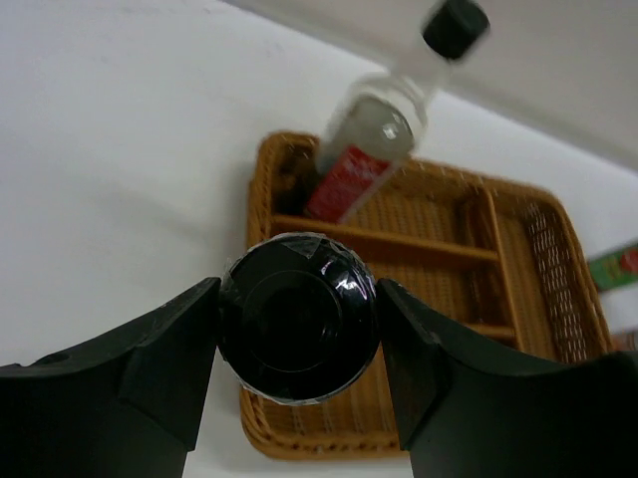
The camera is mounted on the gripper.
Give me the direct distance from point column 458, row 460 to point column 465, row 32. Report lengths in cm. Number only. 21.2
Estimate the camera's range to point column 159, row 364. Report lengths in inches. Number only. 3.5
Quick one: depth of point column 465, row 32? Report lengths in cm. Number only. 20.7
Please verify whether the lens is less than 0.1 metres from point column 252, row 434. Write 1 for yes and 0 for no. 0
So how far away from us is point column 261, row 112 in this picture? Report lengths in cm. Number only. 47.0
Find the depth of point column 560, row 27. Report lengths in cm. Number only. 52.8
